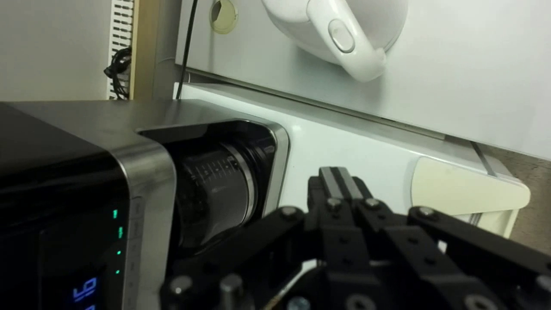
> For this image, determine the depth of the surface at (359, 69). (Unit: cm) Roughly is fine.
It's roughly 33 cm from the lens.
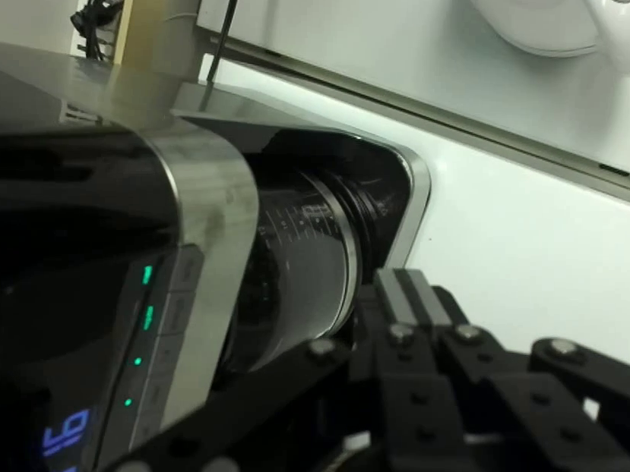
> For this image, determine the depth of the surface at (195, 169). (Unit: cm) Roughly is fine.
It's roughly 19 cm from the lens.
